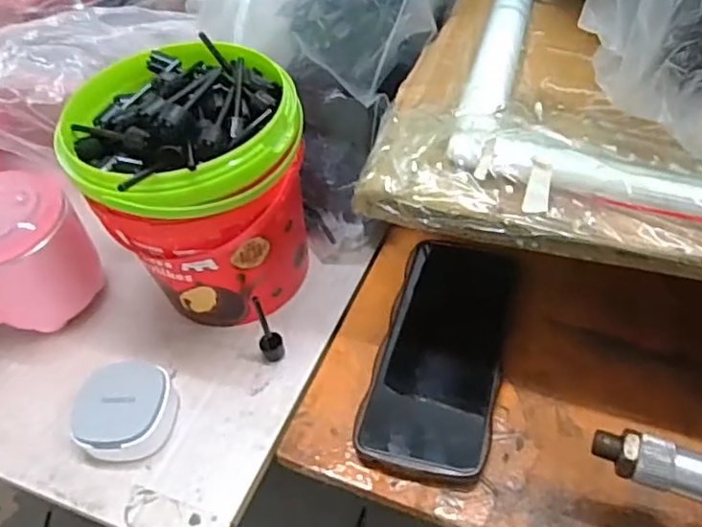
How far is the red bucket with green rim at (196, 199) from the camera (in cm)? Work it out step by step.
Edges: (208, 39), (208, 326)
True size ≈ 18.9 cm
Size in the image = 326 - 39 = 287 px
Focal length ≈ 620 px
Depth = focal length × true size / size in the image = 620 × 18.9 / 287 = 40.8 cm
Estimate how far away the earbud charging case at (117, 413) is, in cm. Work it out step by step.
Edges: (70, 413), (177, 413)
True size ≈ 6.6 cm
Size in the image = 177 - 70 = 107 px
Depth = focal length × true size / size in the image = 620 × 6.6 / 107 = 38.2 cm
